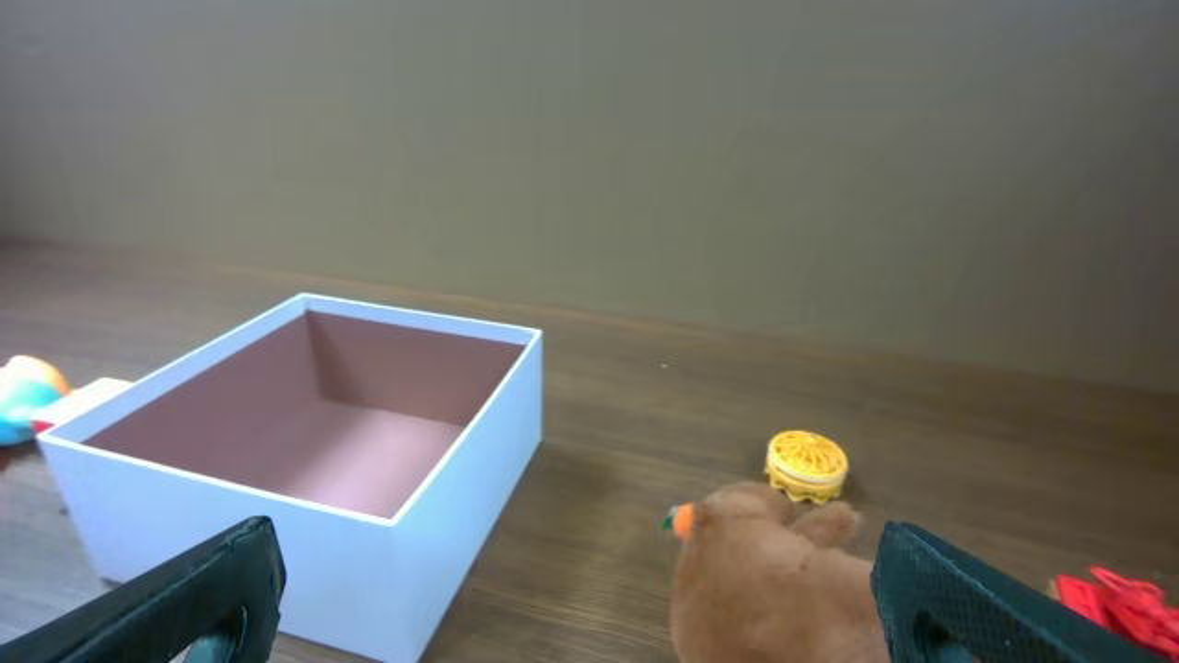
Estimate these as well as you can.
Tell me: is the brown plush closer to or farther from the camera than the box at (341, 422)?
[A] closer [B] farther
Answer: [A] closer
Is the yellow disc toy slimmer than 2cm?
[A] No [B] Yes
Answer: [A] No
quick depth q: does the yellow disc toy need to go farther from the cam or closer to the cam to get to the brown plush?
[A] closer [B] farther
Answer: [A] closer
For the box at (341, 422) to end up at the brown plush, does it shift right or left?
[A] left [B] right
Answer: [B] right
When the yellow disc toy is moved to the box at (341, 422), does it go right or left in the photo?
[A] right [B] left
Answer: [B] left
Taking the yellow disc toy as the starting point, is the brown plush up or down in the frame?
[A] down [B] up
Answer: [A] down
